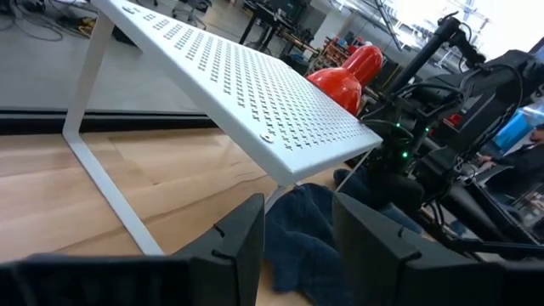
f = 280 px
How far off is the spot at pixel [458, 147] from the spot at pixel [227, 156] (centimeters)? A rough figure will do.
Straight line: 52cm.
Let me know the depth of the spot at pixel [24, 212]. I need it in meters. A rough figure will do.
The spot at pixel [24, 212] sits about 0.21m away.
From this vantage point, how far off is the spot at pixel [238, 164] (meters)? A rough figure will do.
Around 0.42m.
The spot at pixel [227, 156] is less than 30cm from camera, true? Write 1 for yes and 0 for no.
0
